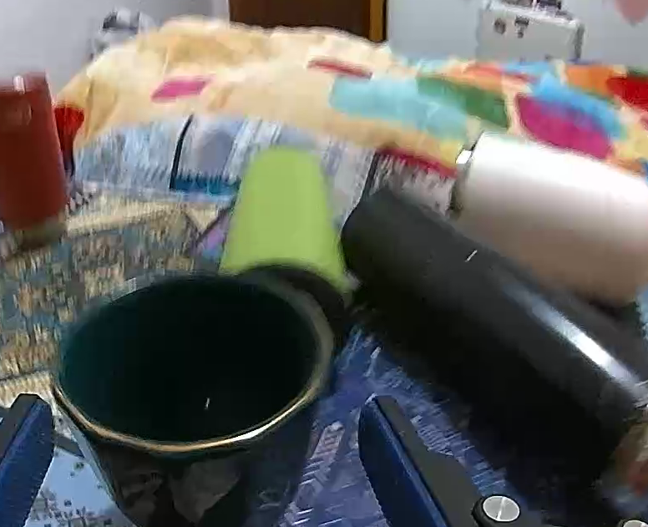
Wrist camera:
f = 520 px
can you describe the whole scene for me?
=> a dark, open cup sits up front between the blue and black fingers of a gripper, with green, black, white and red cylindrical items around it. they're on patterned fabrics, with a bright multicoloured cover bunched up behind them. pale walls and a brown door-like panel are in the background.
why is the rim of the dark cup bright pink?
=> it's not pink, the rim is gold-coloured.
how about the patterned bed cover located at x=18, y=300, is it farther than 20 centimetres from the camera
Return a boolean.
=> true
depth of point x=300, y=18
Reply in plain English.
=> Around 260.7 centimetres.
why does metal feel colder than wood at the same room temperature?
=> metal conducts heat away from your skin faster than wood does.
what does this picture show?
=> a gripper's view of a dark cup with a gold-coloured rim and several colourful cylindrical containers, resting on patterned fabric.
